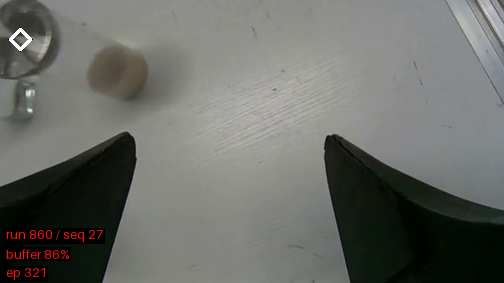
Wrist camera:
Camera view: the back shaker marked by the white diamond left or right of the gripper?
Left
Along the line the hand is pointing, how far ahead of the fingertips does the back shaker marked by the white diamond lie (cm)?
13.4 cm
